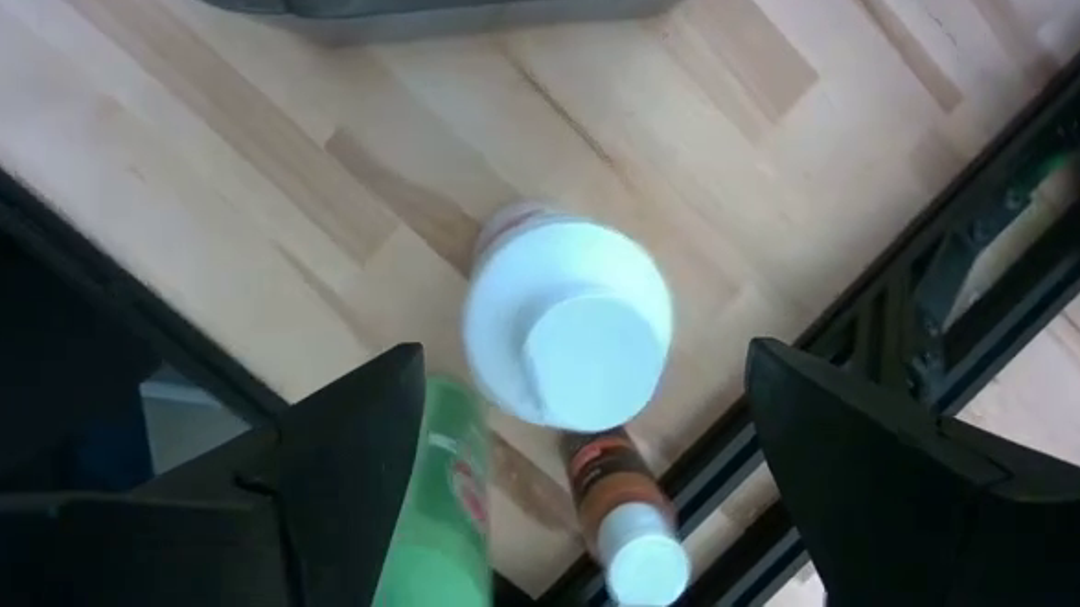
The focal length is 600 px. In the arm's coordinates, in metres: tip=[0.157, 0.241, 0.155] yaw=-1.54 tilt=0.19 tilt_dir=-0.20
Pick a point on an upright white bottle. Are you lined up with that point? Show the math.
Upright white bottle: at (567, 324)
Going straight down, the gripper lands at: (599, 372)
Gap right in the image ≈ -0.006 m
Gap up in the image ≈ 0.008 m
Image right, in the arm's axes = (cos(yaw), sin(yaw)) = (cos(-1.54), sin(-1.54)) = (0.031, -1.000)
Image up, in the arm's axes = (-sin(yaw), cos(yaw)) = (1.000, 0.031)
Move = gap right × image right + gap up × image up = -0.006 × (0.031, -1.000) + 0.008 × (1.000, 0.031) = (0.008, 0.006) m
Goal = tip + move = (0.157, 0.241) + (0.008, 0.006) = (0.165, 0.247) m
Length of the move = √(0.008² + 0.006²) = 0.010 m
Lined up (within 0.02 m)? 0.010 < 0.02, so yes
